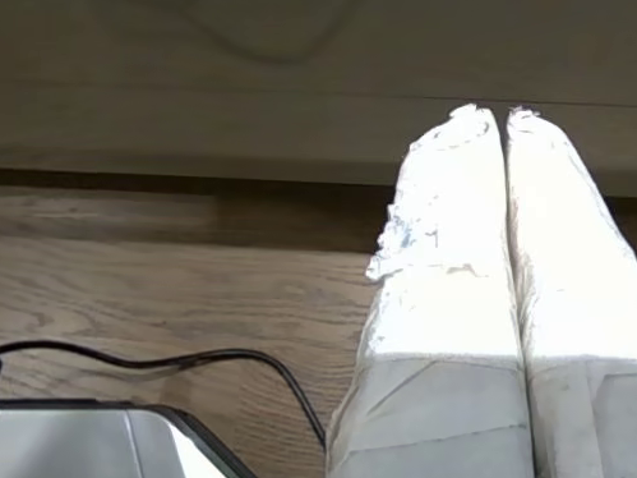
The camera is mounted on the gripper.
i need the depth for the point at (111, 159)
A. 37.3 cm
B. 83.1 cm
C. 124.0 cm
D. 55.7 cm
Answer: B. 83.1 cm
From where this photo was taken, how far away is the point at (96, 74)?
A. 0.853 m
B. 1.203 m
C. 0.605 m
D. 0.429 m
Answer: C. 0.605 m
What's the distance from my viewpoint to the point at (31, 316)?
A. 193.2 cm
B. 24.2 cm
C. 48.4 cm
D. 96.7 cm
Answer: D. 96.7 cm
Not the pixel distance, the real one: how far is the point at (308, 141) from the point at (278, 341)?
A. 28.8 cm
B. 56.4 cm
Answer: A. 28.8 cm
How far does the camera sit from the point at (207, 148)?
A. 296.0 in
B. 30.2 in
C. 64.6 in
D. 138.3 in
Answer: B. 30.2 in
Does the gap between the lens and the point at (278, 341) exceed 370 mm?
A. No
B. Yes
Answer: B. Yes
